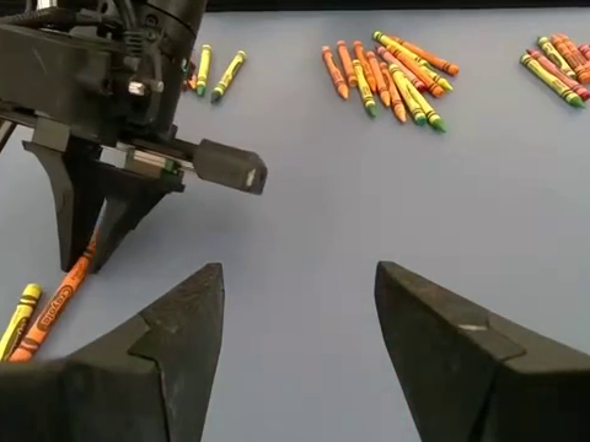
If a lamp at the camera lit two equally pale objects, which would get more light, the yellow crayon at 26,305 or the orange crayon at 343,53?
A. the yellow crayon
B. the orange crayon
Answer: A. the yellow crayon
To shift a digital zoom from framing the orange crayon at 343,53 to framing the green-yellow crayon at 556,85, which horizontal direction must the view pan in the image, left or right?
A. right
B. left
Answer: A. right
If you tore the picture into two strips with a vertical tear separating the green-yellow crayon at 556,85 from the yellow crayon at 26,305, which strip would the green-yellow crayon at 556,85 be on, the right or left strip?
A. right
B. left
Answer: A. right
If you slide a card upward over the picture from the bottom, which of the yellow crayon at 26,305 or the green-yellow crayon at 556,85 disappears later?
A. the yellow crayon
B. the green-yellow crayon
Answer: B. the green-yellow crayon
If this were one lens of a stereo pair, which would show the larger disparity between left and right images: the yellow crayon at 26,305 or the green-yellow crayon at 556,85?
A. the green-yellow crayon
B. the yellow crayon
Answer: B. the yellow crayon
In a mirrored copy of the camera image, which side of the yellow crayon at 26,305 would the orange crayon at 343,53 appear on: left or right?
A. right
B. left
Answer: B. left
